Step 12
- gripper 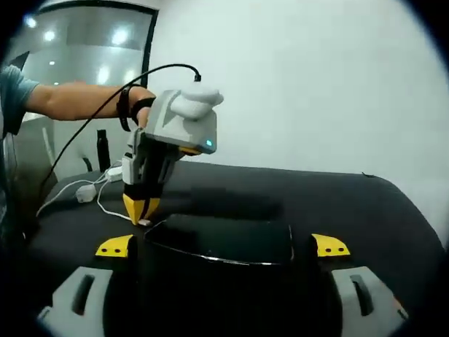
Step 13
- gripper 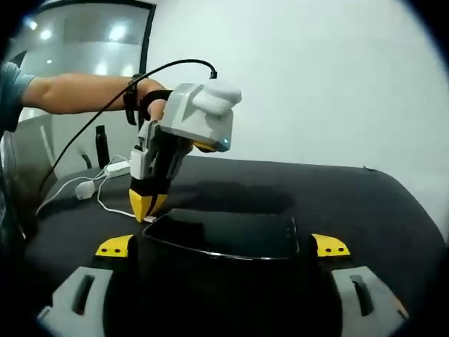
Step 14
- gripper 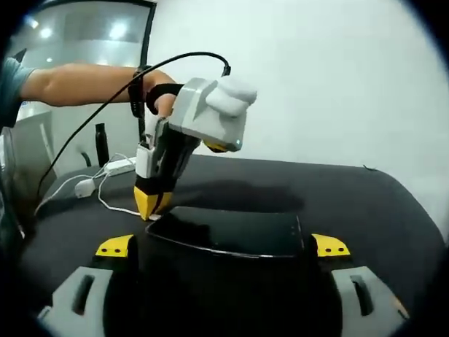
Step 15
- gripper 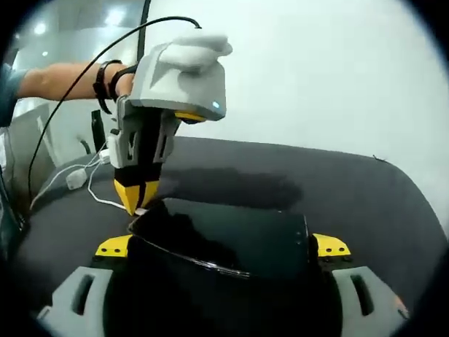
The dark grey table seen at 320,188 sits 19 cm from the camera.
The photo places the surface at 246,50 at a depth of 42 cm.
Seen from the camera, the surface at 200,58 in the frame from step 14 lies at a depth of 60 cm.
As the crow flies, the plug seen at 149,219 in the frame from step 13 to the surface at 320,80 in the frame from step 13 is 55 cm.
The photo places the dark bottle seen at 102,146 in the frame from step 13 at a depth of 56 cm.
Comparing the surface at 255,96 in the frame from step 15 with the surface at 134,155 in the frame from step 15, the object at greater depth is the surface at 255,96 in the frame from step 15.
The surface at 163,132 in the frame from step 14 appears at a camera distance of 16 cm.
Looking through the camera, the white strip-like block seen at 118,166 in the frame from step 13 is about 44 cm away.
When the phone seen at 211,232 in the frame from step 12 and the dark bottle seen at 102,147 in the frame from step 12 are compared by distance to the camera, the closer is the phone.
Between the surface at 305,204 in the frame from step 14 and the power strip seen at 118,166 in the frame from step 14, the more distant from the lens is the power strip seen at 118,166 in the frame from step 14.
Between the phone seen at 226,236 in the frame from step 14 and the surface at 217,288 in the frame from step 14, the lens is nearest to the surface at 217,288 in the frame from step 14.
